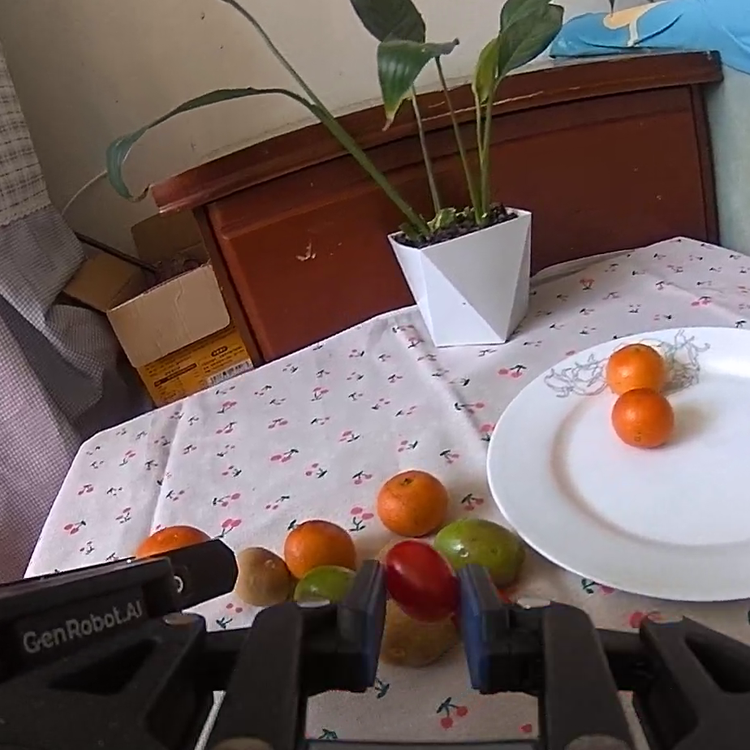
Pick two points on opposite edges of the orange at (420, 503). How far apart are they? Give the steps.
Real span ≈ 3.2 cm
Endpoints: (376, 503), (448, 503)
Span in the image = 448 − 376 = 72 px
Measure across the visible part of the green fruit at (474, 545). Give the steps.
Real span ≈ 3.5 cm
Endpoints: (440, 531), (521, 566)
Span in the image = √((521 − 440)² + (566 − 531)²) = 88 px
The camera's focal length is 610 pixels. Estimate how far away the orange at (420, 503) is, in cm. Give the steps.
Depth = focal length × real span / span in the image = 610 × 3.2 / 72 = 27.1 cm
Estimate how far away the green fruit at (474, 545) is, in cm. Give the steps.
Depth = focal length × real span / span in the image = 610 × 3.5 / 88 = 24.3 cm
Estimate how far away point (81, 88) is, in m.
0.654
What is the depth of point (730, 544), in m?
0.210
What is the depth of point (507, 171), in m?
0.453
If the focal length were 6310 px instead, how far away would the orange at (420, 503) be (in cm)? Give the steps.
Depth = focal length × real span / span in the image = 6310 × 3.2 / 72 = 280.4 cm
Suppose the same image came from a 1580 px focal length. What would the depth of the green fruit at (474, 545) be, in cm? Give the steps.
Depth = focal length × real span / span in the image = 1580 × 3.5 / 88 = 62.8 cm
